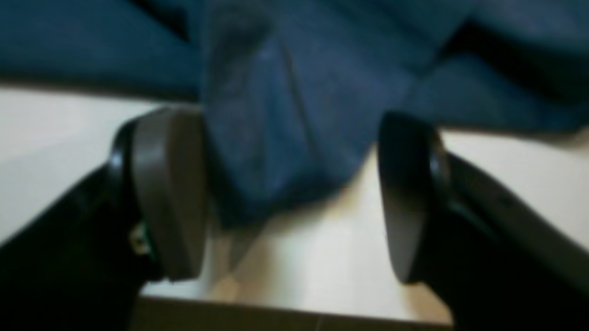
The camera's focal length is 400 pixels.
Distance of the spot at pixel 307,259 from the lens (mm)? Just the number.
140
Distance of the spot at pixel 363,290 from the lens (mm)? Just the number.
149
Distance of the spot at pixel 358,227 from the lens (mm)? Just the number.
142
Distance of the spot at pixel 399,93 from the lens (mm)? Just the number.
123
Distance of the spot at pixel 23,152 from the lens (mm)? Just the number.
112
